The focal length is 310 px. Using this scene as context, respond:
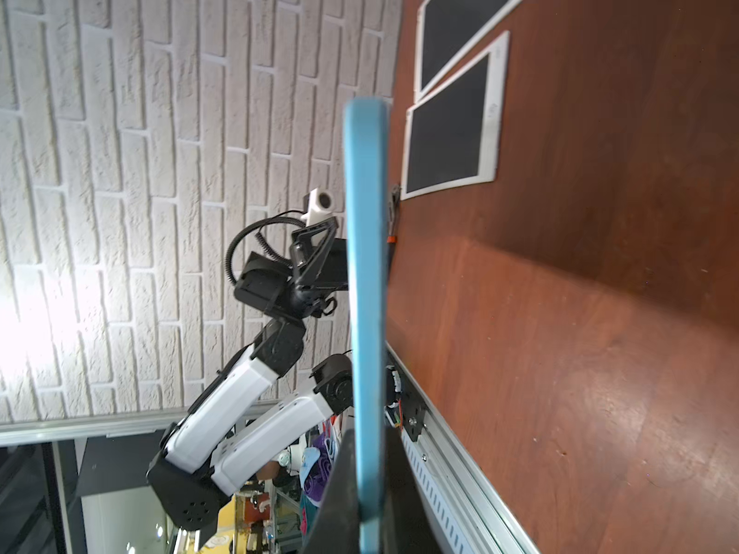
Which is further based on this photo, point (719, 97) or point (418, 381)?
point (418, 381)

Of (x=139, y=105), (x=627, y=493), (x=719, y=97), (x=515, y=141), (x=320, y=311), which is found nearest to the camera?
(x=719, y=97)

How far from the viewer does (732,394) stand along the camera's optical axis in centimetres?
17.0

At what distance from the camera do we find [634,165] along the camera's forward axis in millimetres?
218

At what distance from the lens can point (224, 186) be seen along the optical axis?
68.7cm

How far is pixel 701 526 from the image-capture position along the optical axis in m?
0.182

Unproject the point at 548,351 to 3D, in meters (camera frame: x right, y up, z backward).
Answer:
(0.164, -0.063, -0.281)

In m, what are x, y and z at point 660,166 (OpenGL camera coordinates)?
(0.196, 0.069, -0.203)

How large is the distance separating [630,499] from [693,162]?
0.216m

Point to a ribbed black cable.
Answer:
(230, 254)

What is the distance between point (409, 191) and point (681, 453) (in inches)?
18.09

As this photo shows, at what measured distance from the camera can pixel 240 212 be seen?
0.713 m

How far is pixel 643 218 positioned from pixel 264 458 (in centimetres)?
56.0

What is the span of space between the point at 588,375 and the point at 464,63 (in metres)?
0.382

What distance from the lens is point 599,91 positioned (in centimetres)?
24.3

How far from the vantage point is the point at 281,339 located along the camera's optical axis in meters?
0.462

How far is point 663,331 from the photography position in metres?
0.200

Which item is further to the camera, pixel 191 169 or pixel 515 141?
pixel 191 169
